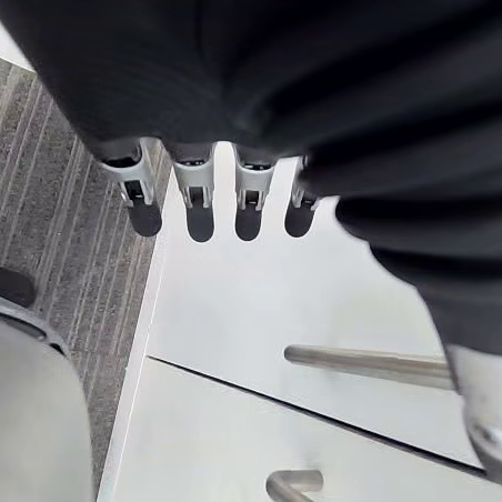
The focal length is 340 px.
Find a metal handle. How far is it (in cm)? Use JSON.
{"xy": [283, 484], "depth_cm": 17.4}
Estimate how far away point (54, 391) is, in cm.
14.1
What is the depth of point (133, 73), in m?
0.06
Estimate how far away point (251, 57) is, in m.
0.05
